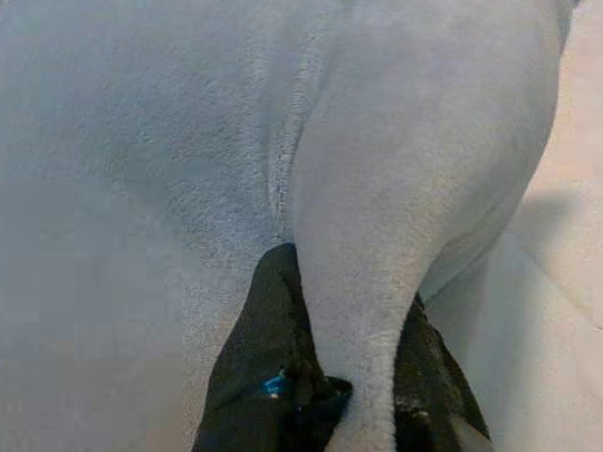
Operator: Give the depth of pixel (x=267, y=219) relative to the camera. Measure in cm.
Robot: 10 cm.
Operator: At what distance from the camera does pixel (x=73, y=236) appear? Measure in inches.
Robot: 4 in.
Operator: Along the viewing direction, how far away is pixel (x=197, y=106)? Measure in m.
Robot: 0.10 m.
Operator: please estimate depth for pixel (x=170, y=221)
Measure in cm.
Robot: 10 cm.
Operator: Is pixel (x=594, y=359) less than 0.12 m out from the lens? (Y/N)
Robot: N.
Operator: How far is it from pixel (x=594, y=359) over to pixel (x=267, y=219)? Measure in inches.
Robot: 9 in.
